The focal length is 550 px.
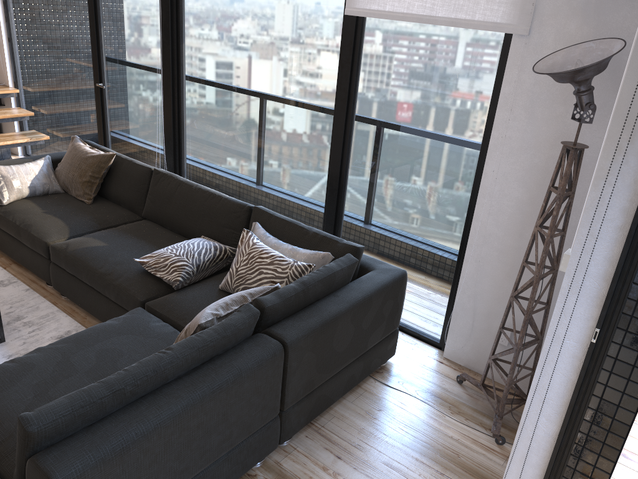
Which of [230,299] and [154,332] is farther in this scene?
[154,332]

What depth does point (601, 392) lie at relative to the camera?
173 centimetres

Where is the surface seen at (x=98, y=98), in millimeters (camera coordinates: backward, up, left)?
(-4882, 1317, 1946)

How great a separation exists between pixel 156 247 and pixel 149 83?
5.59 ft

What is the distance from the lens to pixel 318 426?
2642mm

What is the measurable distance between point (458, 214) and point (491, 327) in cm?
64

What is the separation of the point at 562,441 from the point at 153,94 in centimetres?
385

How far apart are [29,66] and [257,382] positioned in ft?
16.0

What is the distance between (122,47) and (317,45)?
2.04 m

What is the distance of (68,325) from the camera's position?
3216 mm

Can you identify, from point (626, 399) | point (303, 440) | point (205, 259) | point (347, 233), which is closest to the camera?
point (626, 399)

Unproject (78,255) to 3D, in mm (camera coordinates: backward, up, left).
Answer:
(-3269, -44, 1425)

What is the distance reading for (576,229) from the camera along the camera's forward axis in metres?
2.60

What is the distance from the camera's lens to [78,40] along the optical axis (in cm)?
487

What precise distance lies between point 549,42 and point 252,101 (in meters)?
1.99

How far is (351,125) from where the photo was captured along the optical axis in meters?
3.32

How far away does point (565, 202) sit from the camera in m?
2.60

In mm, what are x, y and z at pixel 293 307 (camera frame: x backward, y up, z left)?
(-2426, -262, 114)

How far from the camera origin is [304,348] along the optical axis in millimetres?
2345

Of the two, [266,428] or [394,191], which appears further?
[394,191]

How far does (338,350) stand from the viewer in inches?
102

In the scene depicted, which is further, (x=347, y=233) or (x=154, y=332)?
(x=347, y=233)

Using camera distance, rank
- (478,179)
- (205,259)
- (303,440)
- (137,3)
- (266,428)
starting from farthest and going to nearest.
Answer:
1. (137,3)
2. (205,259)
3. (478,179)
4. (303,440)
5. (266,428)
